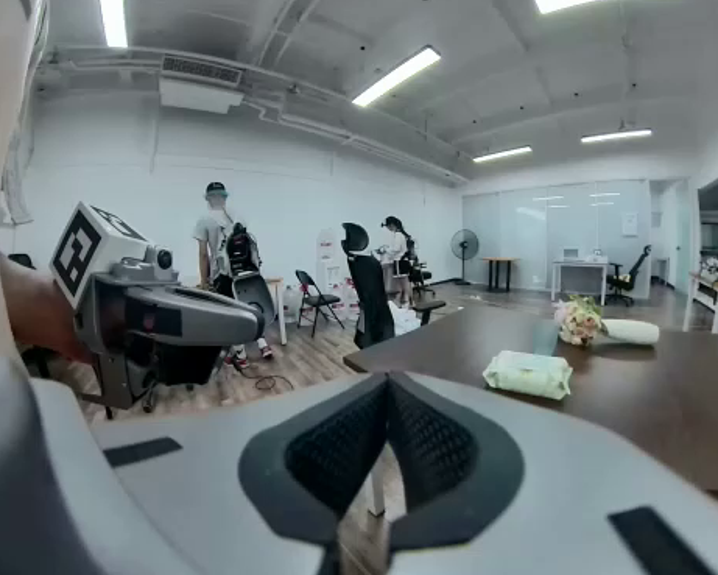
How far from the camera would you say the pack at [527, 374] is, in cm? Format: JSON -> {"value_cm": 42.2}
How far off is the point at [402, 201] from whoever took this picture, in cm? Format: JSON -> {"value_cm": 466.1}
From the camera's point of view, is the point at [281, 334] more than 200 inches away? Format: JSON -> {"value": false}
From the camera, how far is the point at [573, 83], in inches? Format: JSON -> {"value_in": 76.5}
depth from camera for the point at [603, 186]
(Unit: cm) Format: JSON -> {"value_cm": 296.1}
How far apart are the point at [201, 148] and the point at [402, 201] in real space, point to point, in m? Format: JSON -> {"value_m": 3.722}
